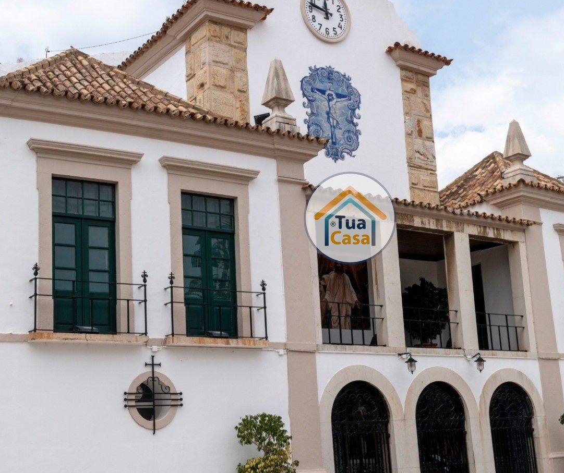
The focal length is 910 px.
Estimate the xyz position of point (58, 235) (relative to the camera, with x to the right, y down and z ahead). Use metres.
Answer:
(-3.13, -0.02, 13.09)

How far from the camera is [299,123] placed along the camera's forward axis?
17.7m

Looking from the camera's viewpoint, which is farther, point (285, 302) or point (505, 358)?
point (505, 358)

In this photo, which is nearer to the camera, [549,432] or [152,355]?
[152,355]

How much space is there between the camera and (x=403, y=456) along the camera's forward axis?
15600mm

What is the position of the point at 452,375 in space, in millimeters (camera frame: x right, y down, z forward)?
(3139, 2562, 16696)

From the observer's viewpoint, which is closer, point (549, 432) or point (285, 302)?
point (285, 302)

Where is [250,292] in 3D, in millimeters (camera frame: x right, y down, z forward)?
(-481, 869, 14323)

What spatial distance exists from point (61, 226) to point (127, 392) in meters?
2.52

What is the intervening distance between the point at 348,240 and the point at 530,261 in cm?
471

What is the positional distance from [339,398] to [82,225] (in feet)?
16.9

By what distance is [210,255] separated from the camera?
46.9 ft

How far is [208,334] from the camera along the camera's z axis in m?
13.8

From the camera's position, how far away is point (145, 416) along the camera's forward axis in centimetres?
1298

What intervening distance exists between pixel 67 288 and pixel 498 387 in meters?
8.69

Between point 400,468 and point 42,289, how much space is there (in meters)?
6.83

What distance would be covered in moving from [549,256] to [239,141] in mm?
7849

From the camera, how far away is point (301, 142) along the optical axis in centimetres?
1536

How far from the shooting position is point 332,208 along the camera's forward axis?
1619 cm

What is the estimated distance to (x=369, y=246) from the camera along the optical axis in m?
16.5

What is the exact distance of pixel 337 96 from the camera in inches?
731
